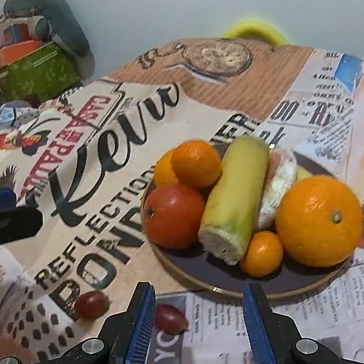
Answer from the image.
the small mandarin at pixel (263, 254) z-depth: 0.189 m
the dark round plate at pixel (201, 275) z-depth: 0.198 m
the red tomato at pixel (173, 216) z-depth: 0.200 m
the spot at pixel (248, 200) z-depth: 0.200 m
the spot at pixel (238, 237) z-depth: 0.179 m
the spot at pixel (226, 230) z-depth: 0.181 m
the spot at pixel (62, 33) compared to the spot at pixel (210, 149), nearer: the spot at pixel (210, 149)
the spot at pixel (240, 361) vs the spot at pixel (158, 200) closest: the spot at pixel (240, 361)
